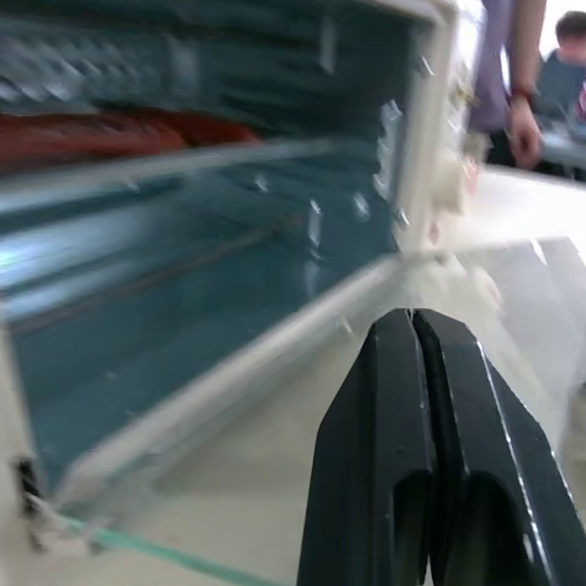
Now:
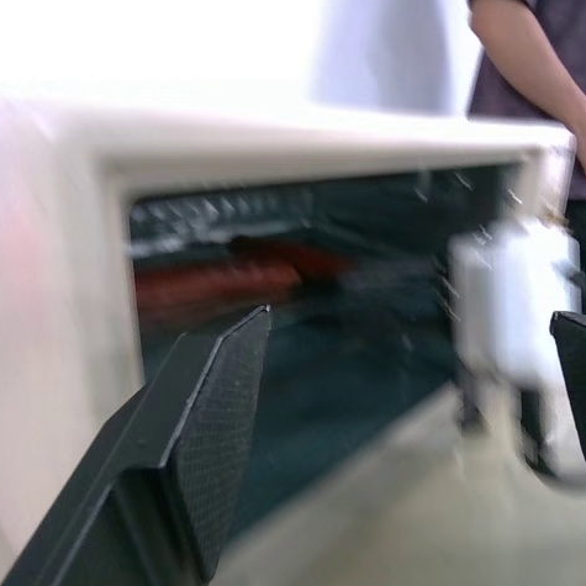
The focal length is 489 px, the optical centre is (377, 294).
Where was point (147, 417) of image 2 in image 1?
on the gripper
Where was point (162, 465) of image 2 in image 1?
on the gripper
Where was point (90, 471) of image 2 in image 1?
on the gripper
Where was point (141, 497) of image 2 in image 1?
on the gripper
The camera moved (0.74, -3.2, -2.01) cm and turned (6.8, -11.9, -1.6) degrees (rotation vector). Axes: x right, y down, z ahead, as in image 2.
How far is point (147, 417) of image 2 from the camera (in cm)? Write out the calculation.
Same point in image 1: it moves with the camera, so can't triangulate
Estimated depth ≈ 6.5 cm
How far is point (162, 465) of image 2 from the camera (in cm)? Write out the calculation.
Same point in image 1: it moves with the camera, so can't triangulate
Estimated depth ≈ 5.8 cm
